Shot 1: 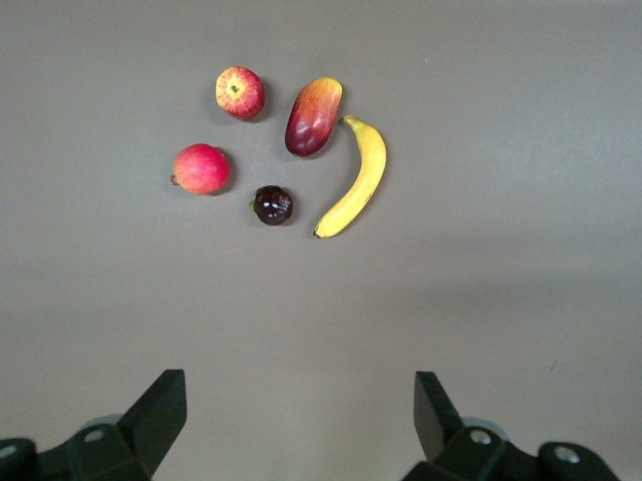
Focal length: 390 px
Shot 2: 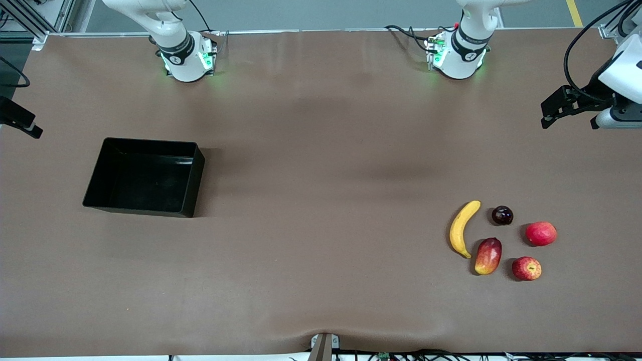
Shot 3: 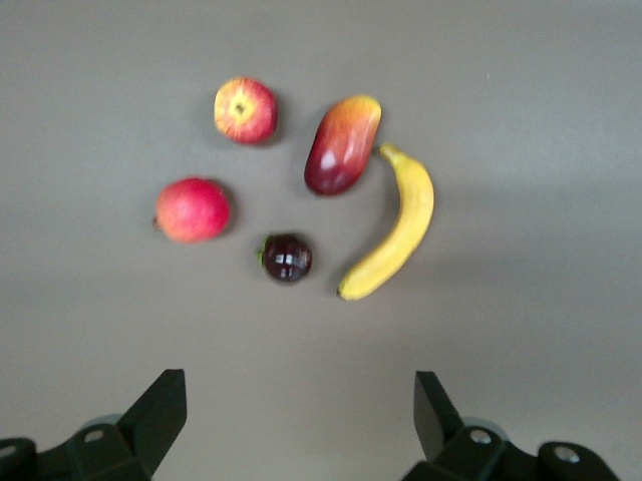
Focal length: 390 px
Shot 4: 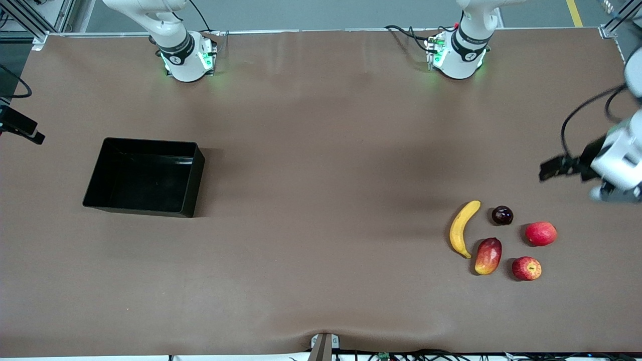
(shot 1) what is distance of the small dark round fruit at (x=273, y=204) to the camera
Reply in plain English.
The depth at the small dark round fruit at (x=273, y=204) is 57.3 centimetres.
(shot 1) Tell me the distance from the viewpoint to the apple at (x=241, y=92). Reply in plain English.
The apple at (x=241, y=92) appears at a camera distance of 54.6 centimetres.
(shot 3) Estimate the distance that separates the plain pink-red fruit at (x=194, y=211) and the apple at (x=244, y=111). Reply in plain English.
The distance of the plain pink-red fruit at (x=194, y=211) from the apple at (x=244, y=111) is about 11.9 centimetres.
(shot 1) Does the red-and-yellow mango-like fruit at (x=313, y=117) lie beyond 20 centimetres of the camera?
Yep.
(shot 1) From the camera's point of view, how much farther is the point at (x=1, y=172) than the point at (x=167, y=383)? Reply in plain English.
Relative to the point at (x=167, y=383), the point at (x=1, y=172) is further back by 50.5 centimetres.
